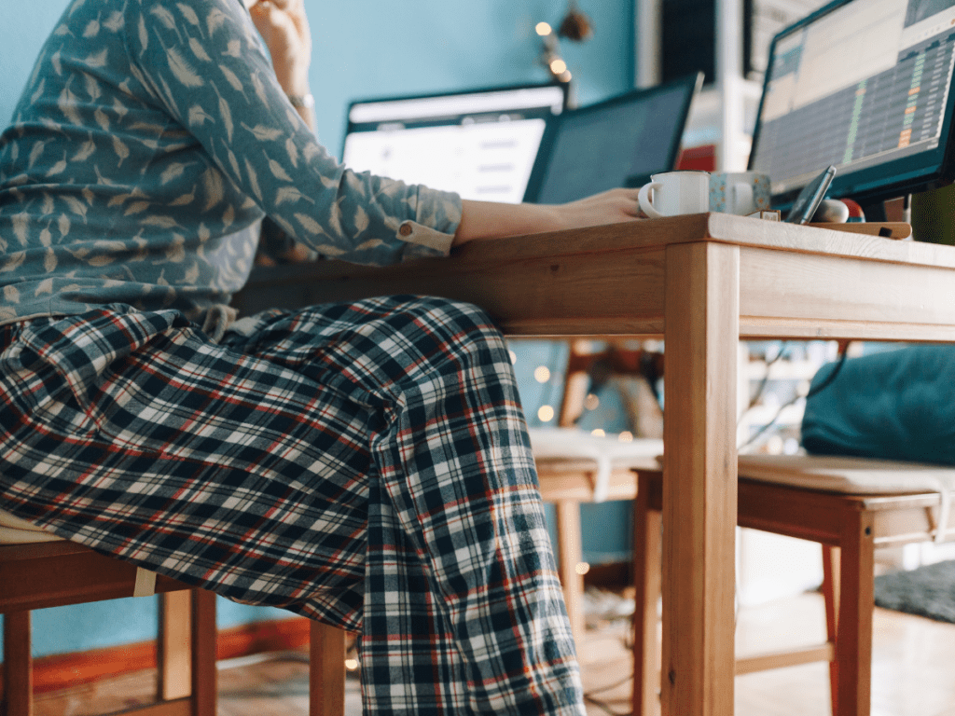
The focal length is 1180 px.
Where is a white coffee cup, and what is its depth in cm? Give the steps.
Pixel: (675, 194)
Edges: (639, 200), (709, 187)
Apparent size = √((709 - 639)² + (200 - 187)²) = 71 px
Real size ≈ 10.1 cm
Depth = focal length · real size / apparent size = 1180 · 10.1 / 71 = 167.9 cm
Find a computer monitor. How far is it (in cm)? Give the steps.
Pixel: (454, 137)
Edges: (344, 145), (543, 133)
Apparent size = √((543 - 344)² + (145 - 133)²) = 199 px
Real size ≈ 43.3 cm
Depth = focal length · real size / apparent size = 1180 · 43.3 / 199 = 256.8 cm
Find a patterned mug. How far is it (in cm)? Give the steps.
Pixel: (740, 192)
Edges: (710, 192), (768, 192)
Apparent size = 768 - 710 = 58 px
Real size ≈ 8.8 cm
Depth = focal length · real size / apparent size = 1180 · 8.8 / 58 = 179.0 cm
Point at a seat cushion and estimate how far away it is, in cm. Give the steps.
Pixel: (592, 451)
Edges: (531, 446), (655, 461)
Apparent size = √((655 - 531)² + (461 - 446)²) = 125 px
Real size ≈ 26.1 cm
Depth = focal length · real size / apparent size = 1180 · 26.1 / 125 = 246.4 cm
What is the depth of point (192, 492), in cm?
159.9
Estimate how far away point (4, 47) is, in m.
2.31
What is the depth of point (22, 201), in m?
1.72
